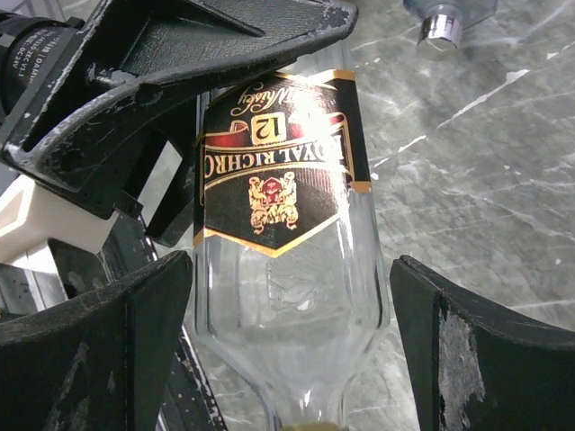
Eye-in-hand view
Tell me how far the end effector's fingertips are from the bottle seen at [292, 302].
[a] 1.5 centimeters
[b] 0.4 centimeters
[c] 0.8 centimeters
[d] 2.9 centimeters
d
